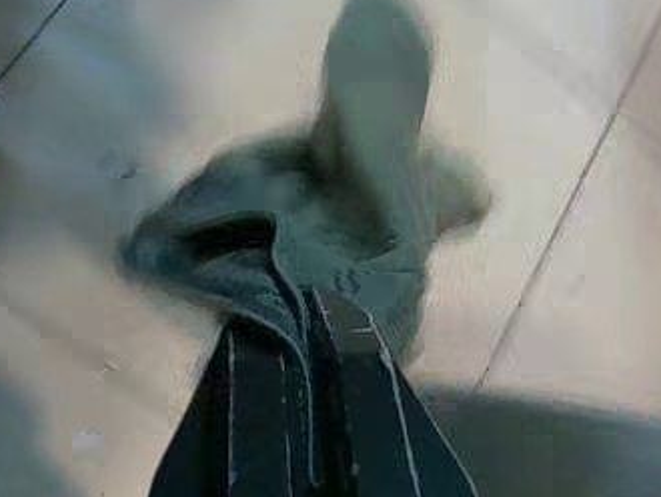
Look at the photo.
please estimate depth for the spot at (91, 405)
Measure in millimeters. Close to 741 mm.
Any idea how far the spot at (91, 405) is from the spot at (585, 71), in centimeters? Around 73.0 cm, point to point.
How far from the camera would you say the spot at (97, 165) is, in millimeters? Looks like 796 mm.
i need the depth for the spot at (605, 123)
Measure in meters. It's about 1.074 m away.
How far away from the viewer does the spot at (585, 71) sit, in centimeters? Estimated at 106.8 cm.
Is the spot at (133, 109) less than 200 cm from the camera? Yep
